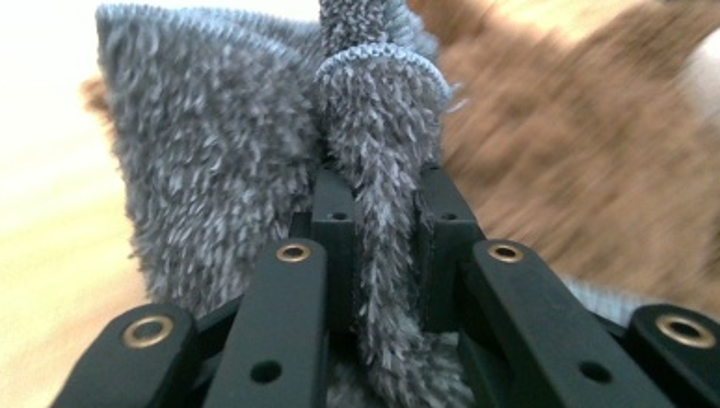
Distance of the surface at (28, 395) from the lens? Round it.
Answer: 0.16 m
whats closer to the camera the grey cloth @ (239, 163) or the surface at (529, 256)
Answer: the surface at (529, 256)
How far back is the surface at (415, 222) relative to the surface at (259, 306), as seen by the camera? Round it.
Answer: 0.03 m
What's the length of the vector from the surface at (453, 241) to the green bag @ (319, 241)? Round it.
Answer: can't see any green bag
